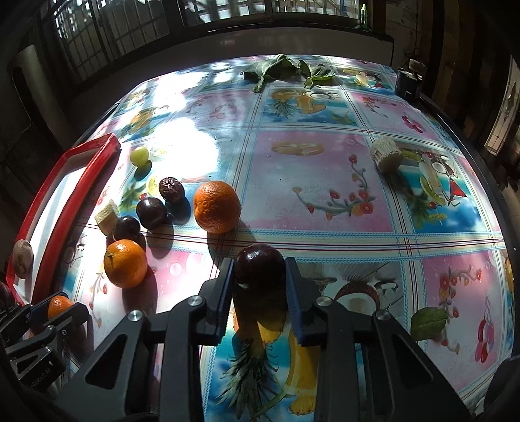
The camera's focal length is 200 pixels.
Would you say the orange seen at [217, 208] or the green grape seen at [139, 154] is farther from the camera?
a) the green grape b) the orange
a
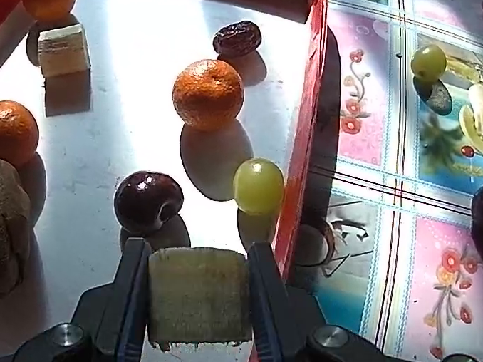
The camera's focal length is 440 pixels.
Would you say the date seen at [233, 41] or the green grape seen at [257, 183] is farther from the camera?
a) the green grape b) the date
b
